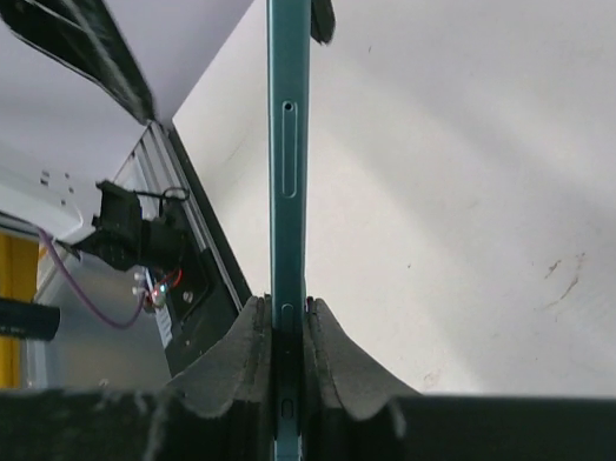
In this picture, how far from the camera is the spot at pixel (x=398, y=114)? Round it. about 0.44 m
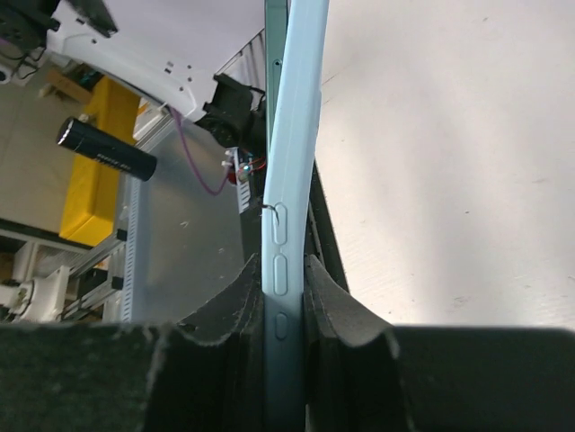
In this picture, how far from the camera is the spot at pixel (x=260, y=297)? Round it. about 0.10 m
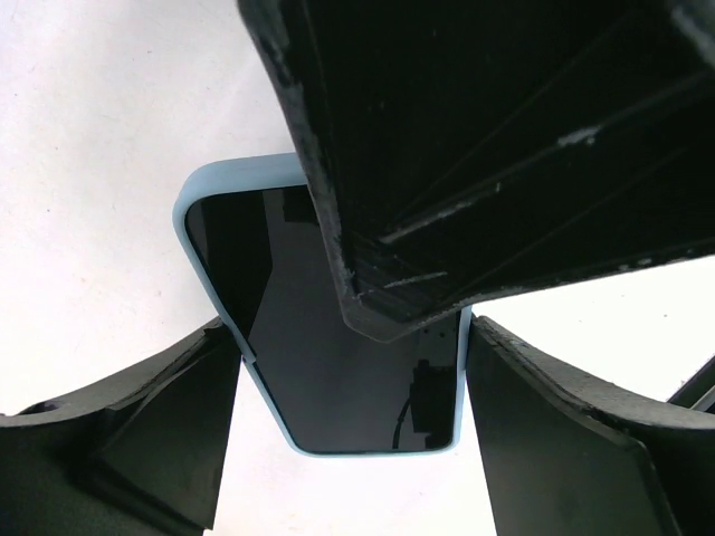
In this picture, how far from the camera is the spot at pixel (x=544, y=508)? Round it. about 0.08 m
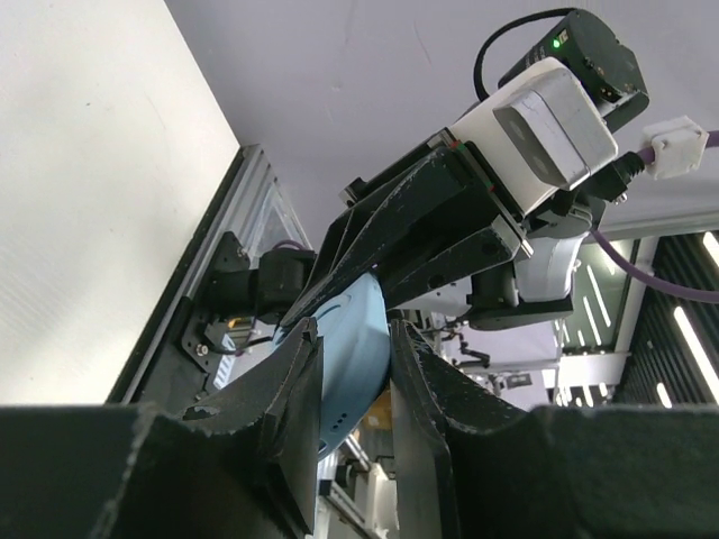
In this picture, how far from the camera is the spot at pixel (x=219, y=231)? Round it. about 0.62 m
